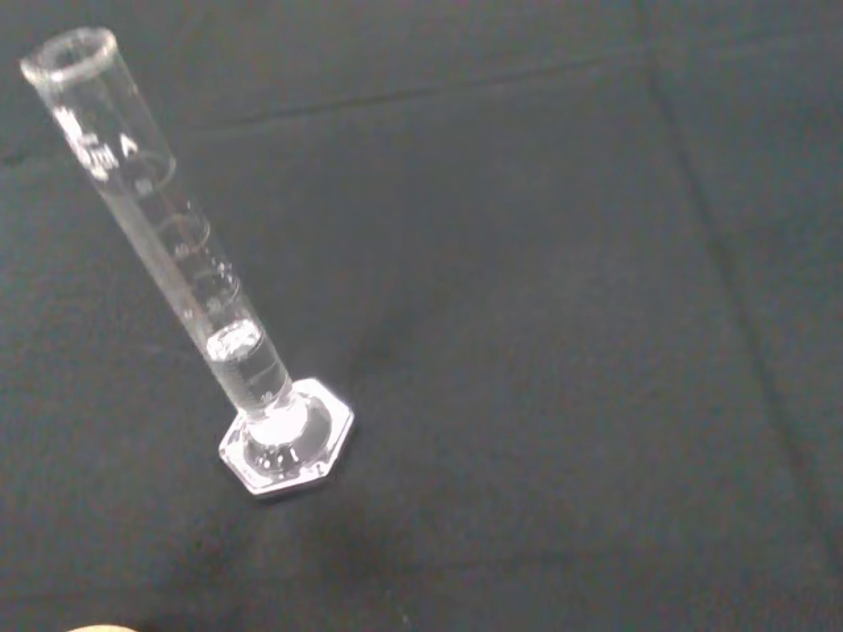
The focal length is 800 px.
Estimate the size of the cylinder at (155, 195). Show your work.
Real span ≈ 16.2 cm
Edges: (57, 37), (282, 399)
Span in the image = sqrt((282 - 57)^2 + (399 - 37)^2) = 426 px
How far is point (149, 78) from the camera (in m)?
0.641
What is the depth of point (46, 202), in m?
0.546
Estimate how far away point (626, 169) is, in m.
0.457
